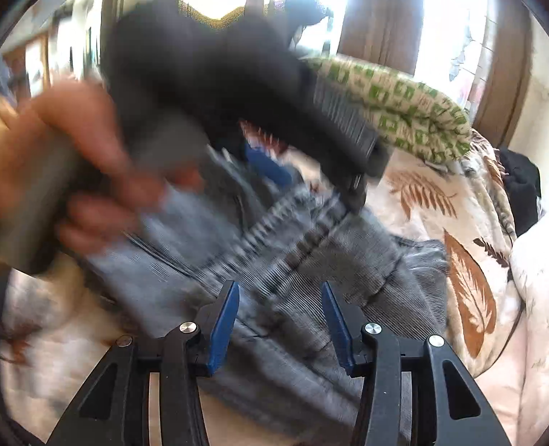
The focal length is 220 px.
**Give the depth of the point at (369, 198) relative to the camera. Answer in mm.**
280

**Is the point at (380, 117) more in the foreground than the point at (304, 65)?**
No.

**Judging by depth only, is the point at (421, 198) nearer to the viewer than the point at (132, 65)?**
No.

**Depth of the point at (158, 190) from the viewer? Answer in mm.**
84

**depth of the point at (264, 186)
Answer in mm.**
220

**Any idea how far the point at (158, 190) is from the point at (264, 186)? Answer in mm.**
143

